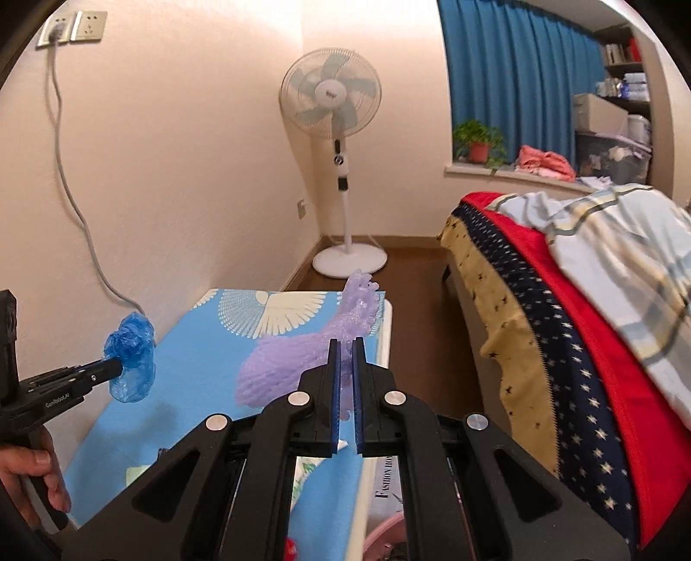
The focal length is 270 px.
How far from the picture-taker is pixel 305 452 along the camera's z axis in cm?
6.3

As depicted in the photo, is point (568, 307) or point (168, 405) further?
point (168, 405)

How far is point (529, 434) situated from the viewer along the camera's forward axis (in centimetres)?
26.9

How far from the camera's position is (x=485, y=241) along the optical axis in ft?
2.02

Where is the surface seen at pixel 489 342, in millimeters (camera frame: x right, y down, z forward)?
(283, 115, 457)

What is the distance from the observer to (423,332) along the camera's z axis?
972 millimetres

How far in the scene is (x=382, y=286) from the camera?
4.094ft

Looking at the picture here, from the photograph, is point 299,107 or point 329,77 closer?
point 329,77

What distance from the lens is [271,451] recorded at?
54 millimetres

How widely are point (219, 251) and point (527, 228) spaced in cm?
82.2

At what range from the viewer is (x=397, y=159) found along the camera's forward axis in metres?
1.31

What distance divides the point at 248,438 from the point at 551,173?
5.969 ft

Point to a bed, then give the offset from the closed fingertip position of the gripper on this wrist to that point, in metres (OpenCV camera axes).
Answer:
(562, 302), offset (0.314, -0.009, 0.161)

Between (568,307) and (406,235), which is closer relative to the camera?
(568,307)

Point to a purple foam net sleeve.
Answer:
(302, 358)

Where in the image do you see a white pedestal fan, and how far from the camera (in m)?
(333, 99), 0.902 m

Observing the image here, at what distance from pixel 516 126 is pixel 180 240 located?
7.484 feet

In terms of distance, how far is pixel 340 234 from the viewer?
159.2cm

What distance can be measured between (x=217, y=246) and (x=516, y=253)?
29.08 inches

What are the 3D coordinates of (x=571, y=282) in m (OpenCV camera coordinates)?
(0.367, -0.003, 0.315)
